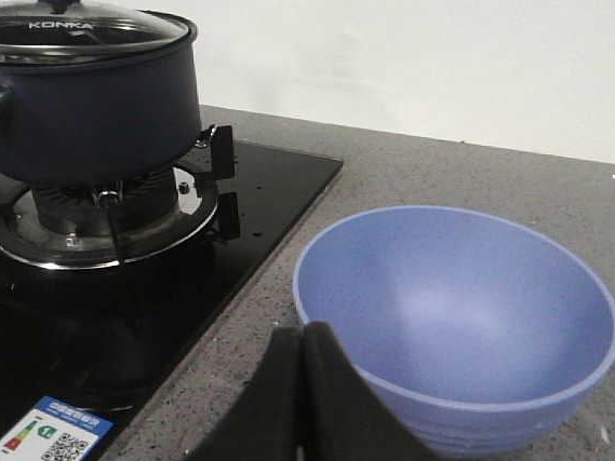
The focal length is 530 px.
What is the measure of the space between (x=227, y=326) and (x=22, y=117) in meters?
0.181

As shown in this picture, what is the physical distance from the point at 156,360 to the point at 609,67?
0.494 meters

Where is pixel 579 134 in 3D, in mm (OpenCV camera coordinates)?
(284, -101, 558)

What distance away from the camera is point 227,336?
33.0 cm

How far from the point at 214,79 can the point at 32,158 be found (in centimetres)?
36.0

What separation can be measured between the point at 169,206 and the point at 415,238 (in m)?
0.209

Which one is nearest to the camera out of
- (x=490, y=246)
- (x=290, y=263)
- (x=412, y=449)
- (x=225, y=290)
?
(x=412, y=449)

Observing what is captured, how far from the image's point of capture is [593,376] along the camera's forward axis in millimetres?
206

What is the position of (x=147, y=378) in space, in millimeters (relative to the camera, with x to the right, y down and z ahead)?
(-89, 83, 298)

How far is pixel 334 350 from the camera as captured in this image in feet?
0.327

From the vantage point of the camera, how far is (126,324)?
33.4 centimetres

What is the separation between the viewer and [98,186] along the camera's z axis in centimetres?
36.6

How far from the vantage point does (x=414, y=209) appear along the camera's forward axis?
0.322m

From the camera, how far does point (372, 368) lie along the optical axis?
297 mm

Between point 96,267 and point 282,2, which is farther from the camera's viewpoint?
point 282,2

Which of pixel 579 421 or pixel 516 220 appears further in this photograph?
pixel 516 220

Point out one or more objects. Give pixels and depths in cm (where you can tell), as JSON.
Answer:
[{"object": "glass lid", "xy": [66, 31]}, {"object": "lighter blue bowl", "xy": [455, 317], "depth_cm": 31.9}]

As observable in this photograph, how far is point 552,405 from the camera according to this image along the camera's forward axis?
19.9 centimetres
